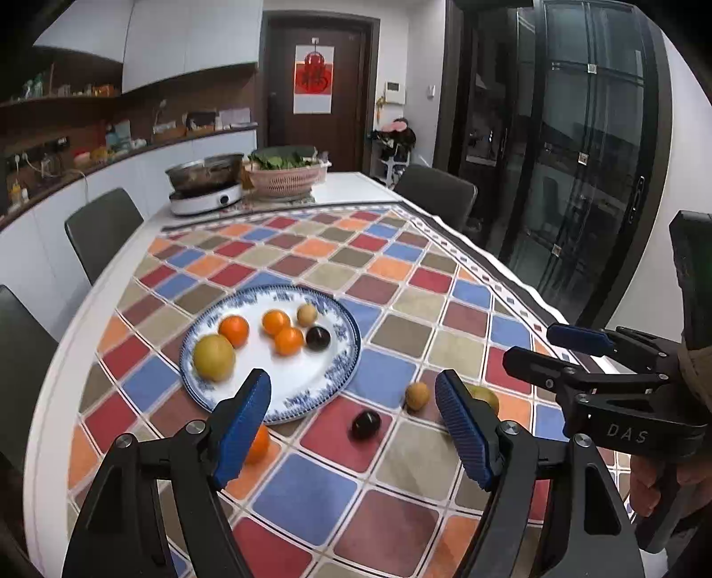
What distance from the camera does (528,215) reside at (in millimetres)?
1225

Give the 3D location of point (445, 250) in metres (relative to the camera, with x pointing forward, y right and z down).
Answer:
(0.553, 0.196, -0.110)

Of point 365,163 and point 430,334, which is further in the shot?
point 365,163

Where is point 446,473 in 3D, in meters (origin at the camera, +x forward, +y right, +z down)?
(0.200, 0.084, 0.154)

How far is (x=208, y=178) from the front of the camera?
25.01 inches

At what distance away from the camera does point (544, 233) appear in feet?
3.779

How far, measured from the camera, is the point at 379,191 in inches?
36.11

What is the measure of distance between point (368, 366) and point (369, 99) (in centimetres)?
234.7

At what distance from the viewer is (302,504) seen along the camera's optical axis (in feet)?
0.579

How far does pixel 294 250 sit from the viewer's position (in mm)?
512

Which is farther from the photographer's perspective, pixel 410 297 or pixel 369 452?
pixel 410 297

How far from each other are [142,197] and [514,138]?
2374 mm

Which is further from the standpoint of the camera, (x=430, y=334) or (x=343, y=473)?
(x=430, y=334)

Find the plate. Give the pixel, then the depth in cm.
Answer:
(285,402), 24.6 cm

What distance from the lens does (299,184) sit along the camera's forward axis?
73.5 cm

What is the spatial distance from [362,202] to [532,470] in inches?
32.26

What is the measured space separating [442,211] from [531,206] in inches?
33.68

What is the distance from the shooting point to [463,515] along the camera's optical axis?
0.165 m

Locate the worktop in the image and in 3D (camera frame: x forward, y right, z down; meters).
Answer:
(392,213), at (0.720, 0.108, -0.244)
